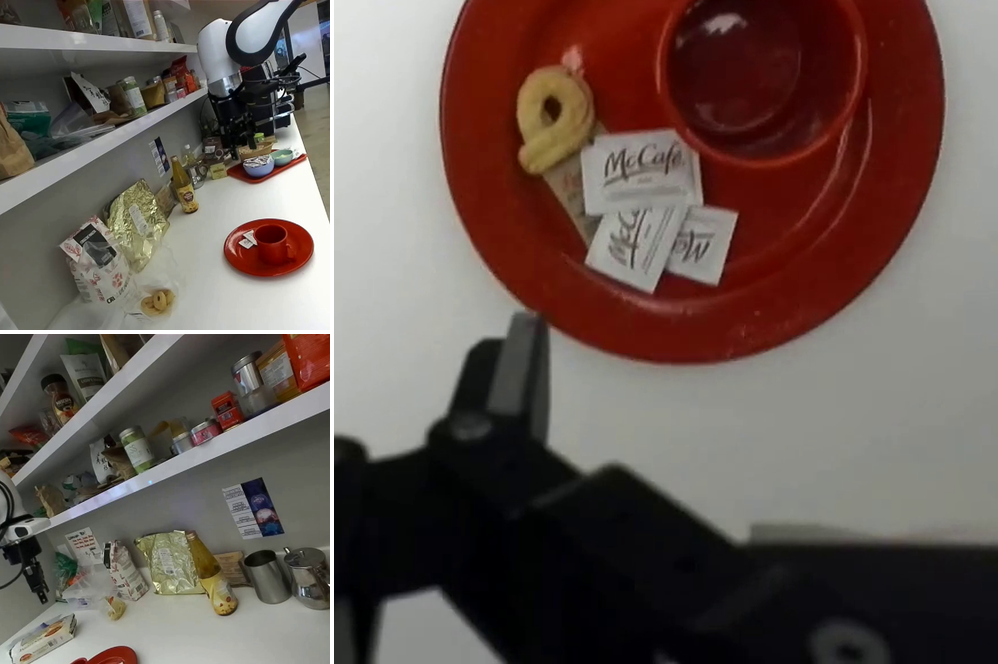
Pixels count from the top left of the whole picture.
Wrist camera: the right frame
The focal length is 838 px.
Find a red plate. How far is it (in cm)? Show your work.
Location: (868, 219)
Edge pixels: (441, 100), (944, 116)
Span in pixels = √((944 - 441)² + (116 - 100)²) = 503 px
Real span ≈ 26.6 cm
Depth = focal length × real span / span in pixels = 838 × 26.6 / 503 = 44.3 cm
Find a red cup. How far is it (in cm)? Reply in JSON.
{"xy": [760, 65], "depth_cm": 44.2}
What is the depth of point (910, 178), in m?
0.45
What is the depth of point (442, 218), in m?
0.47
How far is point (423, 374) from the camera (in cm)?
49.9
